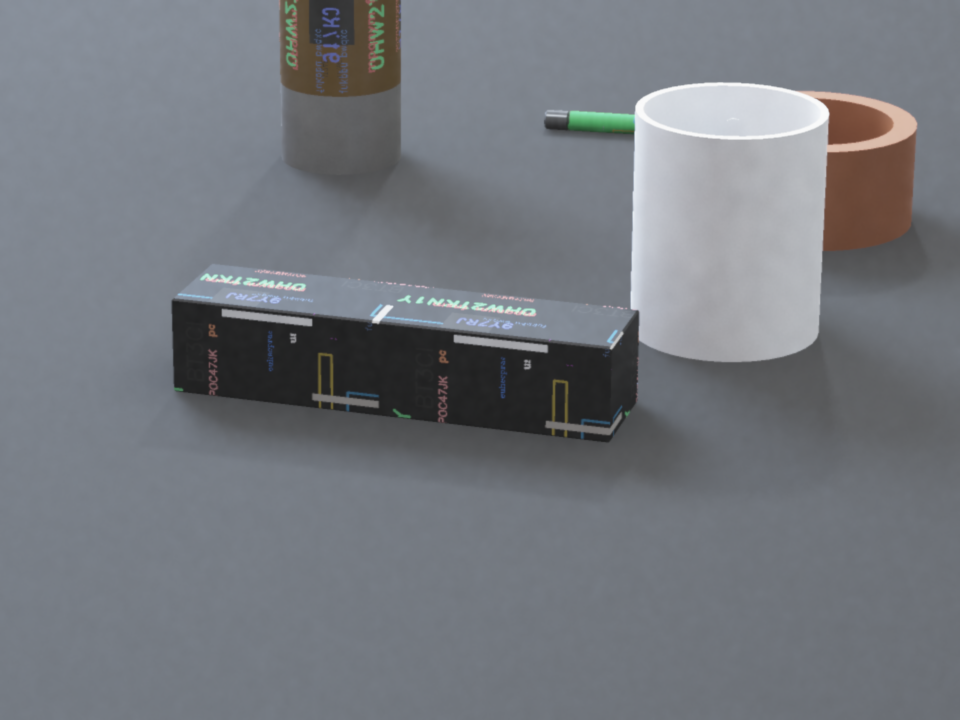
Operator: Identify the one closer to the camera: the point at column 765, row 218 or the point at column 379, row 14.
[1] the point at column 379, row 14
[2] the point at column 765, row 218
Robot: [2] the point at column 765, row 218
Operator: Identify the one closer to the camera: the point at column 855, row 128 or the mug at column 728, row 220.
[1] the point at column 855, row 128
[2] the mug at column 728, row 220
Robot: [2] the mug at column 728, row 220
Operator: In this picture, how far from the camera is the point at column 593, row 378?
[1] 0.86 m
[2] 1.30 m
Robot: [2] 1.30 m
